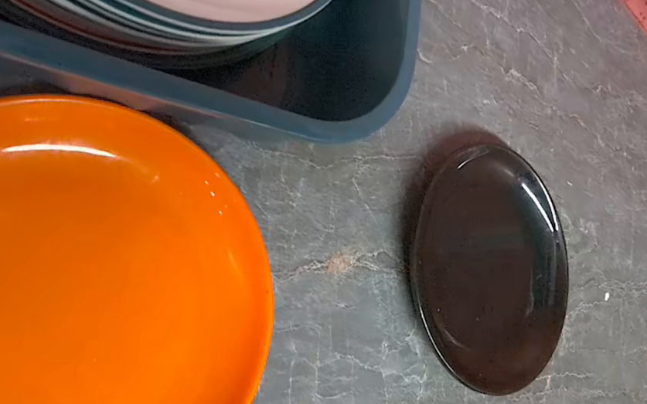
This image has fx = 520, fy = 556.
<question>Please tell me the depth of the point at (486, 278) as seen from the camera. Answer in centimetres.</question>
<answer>around 33.2cm</answer>
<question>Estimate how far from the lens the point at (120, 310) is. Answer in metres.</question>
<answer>around 0.218m</answer>
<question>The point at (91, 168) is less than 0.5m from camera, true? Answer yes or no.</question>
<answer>yes</answer>
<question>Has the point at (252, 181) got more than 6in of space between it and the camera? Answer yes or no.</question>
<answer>yes</answer>
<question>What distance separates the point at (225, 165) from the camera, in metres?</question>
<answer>around 0.257m</answer>
